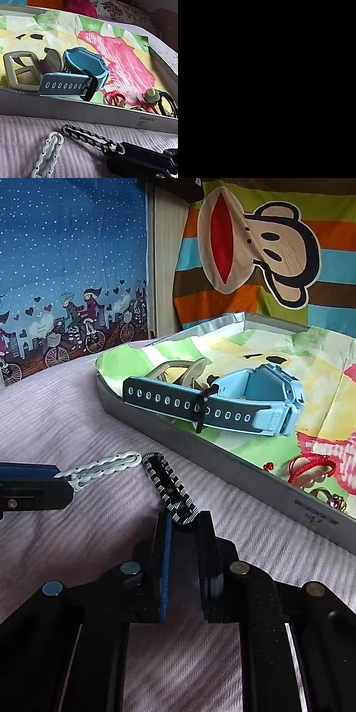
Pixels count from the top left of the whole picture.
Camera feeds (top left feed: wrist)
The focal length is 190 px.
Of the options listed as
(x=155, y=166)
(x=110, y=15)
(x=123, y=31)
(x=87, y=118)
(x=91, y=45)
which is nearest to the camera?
(x=155, y=166)

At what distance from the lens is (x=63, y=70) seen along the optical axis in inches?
6.48

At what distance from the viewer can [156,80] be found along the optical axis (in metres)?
0.367

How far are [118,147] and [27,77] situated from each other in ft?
0.324

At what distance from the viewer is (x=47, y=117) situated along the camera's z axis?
0.167 meters

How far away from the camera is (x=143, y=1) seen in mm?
1616

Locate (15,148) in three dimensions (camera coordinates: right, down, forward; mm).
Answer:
(-52, 42, 126)

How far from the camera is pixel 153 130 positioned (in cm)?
22.5

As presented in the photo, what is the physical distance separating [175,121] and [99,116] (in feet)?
0.355

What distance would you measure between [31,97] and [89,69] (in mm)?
88

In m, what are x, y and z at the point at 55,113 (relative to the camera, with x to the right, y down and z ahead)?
(-0.029, 0.021, 0.166)

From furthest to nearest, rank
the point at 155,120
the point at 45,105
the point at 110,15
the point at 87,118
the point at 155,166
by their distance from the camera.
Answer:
the point at 110,15, the point at 155,120, the point at 87,118, the point at 45,105, the point at 155,166

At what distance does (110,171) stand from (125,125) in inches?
2.53

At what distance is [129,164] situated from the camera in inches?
5.57

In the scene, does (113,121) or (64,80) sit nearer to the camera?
(64,80)

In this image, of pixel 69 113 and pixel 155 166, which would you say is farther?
pixel 69 113

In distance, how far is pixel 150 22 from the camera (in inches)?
52.51

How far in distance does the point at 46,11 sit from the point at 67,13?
41 millimetres

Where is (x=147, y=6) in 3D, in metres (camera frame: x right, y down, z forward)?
(0.561, -0.758, 1.581)

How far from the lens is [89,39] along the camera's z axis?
0.362 metres

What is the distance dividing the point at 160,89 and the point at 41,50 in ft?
0.726

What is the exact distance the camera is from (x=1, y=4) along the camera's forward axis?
0.987ft

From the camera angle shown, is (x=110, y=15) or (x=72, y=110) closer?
(x=72, y=110)
